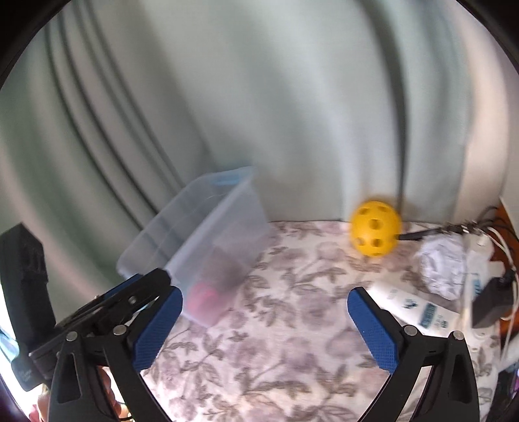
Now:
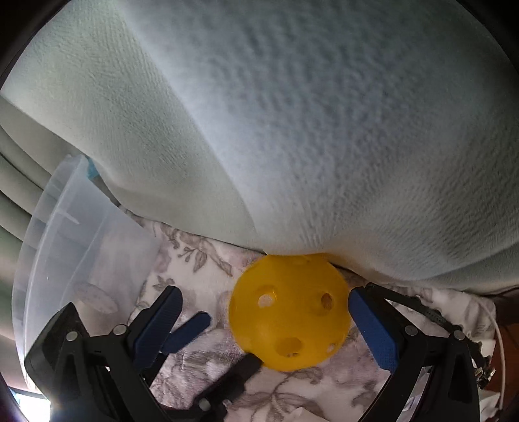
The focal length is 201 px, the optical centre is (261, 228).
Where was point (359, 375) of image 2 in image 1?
[409, 265]
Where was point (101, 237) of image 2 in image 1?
[253, 213]
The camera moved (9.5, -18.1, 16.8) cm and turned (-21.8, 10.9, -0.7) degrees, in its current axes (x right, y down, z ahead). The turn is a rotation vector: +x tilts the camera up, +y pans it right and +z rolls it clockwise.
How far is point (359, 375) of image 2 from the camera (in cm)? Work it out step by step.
In image 1: (409, 265)
Lens distortion: too large to triangulate
Depth by eye ≈ 13.2 cm
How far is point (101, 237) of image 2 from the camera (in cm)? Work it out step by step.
In image 1: (253, 213)
Lens distortion: too large to triangulate
Depth by eye ≈ 17.3 cm
